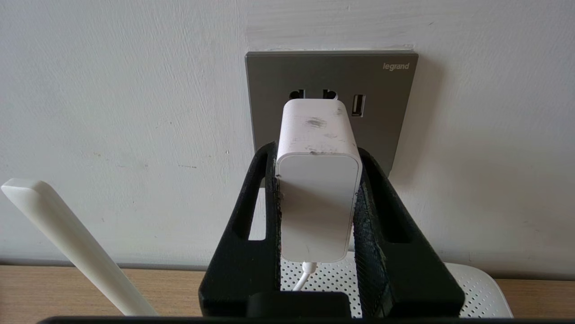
1. How far should the adapter near [317, 180] move left/right, up/down and forward/back, in the camera's frame, to reach where the router near [476, 288] is? I need it in inches.
Right: 4.9 inches, down: 3.2 inches and forward: 4.1 inches
2. The wall socket: which way does the router have to move to get there, right or left?
Left
3. Along the camera's depth axis, is the wall socket farther or closer than the adapter?
Farther
4. With the adapter as the fixed target, is the wall socket moved down or up in the image?
Down
5. width of the adapter more than 0.46 inches?
Yep
